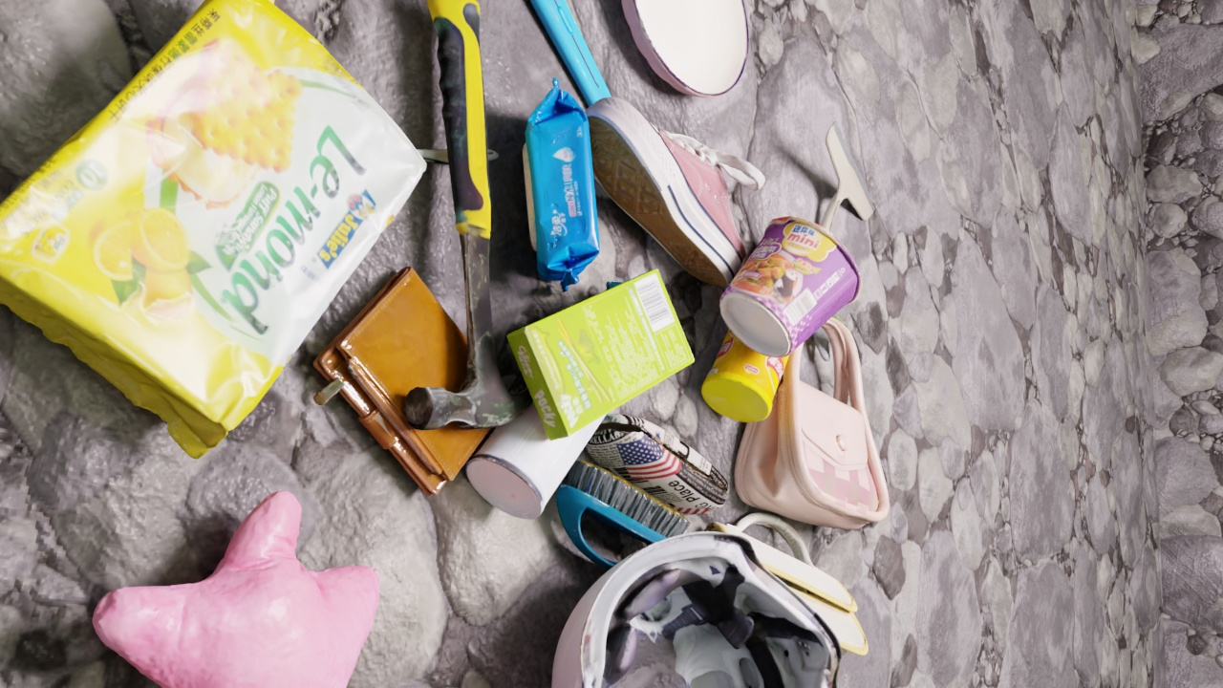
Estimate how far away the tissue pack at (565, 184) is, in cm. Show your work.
Opposite edges: (554, 78), (573, 284)
True size ≈ 16.5 cm
Size in the image = √((573 − 554)² + (284 − 78)²) = 207 px
Focal length ≈ 880 px
Distance from the camera = focal length × true size / size in the image = 880 × 16.5 / 207 = 70.1 cm
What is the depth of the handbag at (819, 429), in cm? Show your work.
Opposite edges: (831, 318), (830, 527)
True size ≈ 23.0 cm
Size in the image = √((831 − 830)² + (527 − 318)²) = 209 px
Distance from the camera = focal length × true size / size in the image = 880 × 23.0 / 209 = 96.8 cm
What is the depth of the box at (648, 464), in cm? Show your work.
Opposite edges: (598, 428), (726, 502)
True size ≈ 13.2 cm
Size in the image = √((726 − 598)² + (502 − 428)²) = 148 px
Distance from the camera = focal length × true size / size in the image = 880 × 13.2 / 148 = 78.5 cm
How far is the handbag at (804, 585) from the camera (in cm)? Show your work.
Opposite edges: (718, 522), (867, 654)
True size ≈ 19.4 cm
Size in the image = √((867 − 718)² + (654 − 522)²) = 199 px
Distance from the camera = focal length × true size / size in the image = 880 × 19.4 / 199 = 85.8 cm
